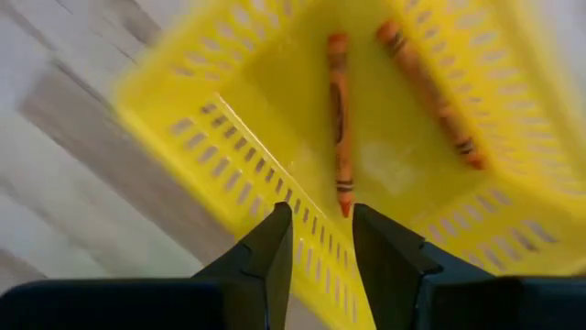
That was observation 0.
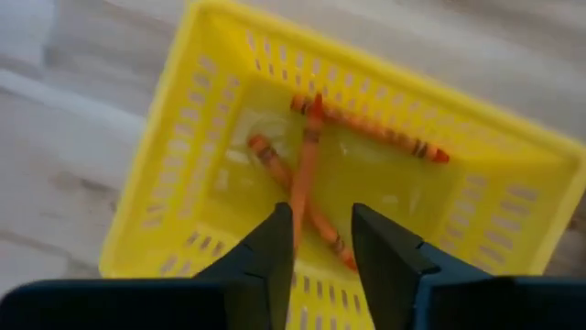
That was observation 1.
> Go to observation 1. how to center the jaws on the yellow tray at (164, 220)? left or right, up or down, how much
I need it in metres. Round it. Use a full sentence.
Move the gripper 0.07 meters to the left and 0.02 meters down.
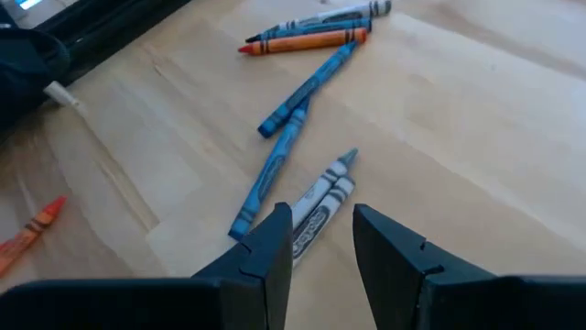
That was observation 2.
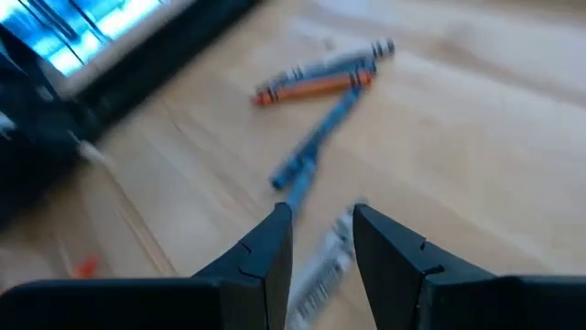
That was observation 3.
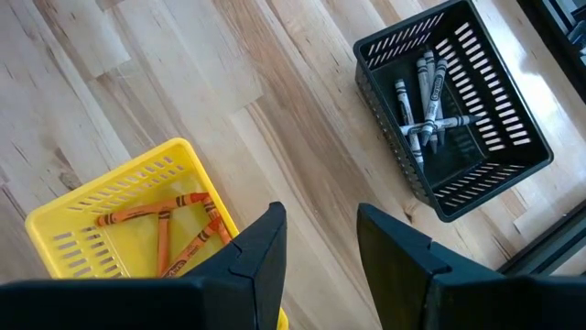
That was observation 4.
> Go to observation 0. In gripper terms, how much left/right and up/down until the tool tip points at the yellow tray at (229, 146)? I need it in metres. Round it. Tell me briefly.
Go 0.04 meters to the left and 0.02 meters up.
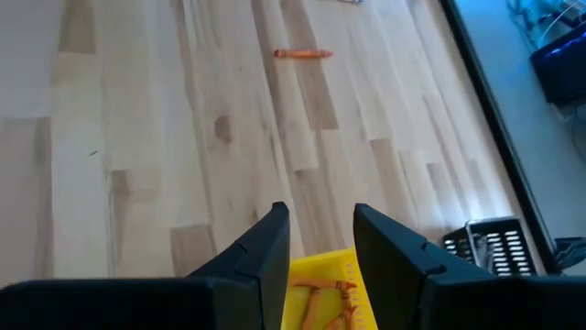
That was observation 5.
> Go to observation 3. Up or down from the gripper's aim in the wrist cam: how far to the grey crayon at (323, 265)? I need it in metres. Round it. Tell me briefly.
The grey crayon at (323, 265) is 0.04 meters down.
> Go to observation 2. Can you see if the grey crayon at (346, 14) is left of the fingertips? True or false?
false
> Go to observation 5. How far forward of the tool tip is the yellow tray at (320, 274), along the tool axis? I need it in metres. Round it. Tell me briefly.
The yellow tray at (320, 274): 0.16 meters.
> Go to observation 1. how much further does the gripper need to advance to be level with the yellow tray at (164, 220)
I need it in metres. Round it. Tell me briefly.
0.02 meters in the pointing direction.
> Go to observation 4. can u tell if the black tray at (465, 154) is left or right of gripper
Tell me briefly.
The answer is right.
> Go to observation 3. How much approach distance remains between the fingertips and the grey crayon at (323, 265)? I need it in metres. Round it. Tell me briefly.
0.02 meters from the fingertips.
